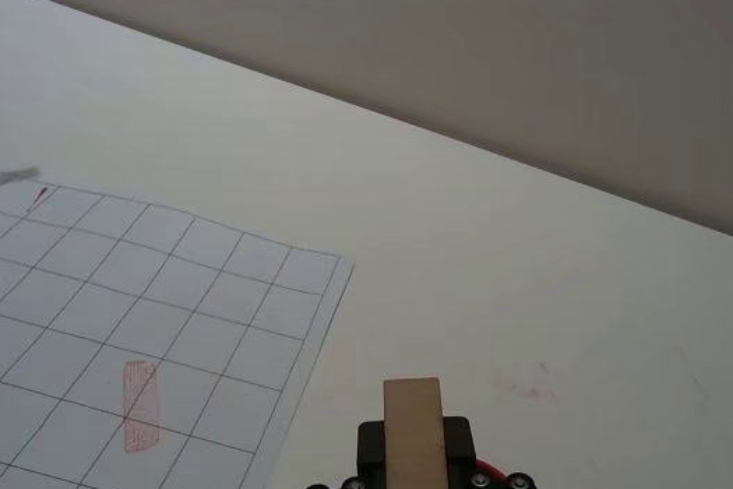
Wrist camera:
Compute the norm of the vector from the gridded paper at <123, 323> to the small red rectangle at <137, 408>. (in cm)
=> 4.4
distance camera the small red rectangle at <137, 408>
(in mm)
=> 221
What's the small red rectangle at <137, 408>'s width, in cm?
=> 1.4
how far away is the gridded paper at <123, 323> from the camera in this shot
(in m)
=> 0.243
